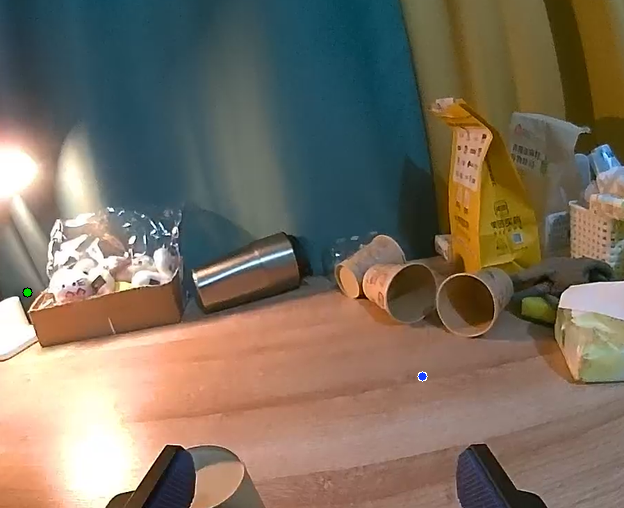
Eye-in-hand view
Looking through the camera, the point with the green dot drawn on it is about 66.1 cm away.
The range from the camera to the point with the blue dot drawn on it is 39.7 cm.
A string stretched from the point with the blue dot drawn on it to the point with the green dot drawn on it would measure 68.8 cm.
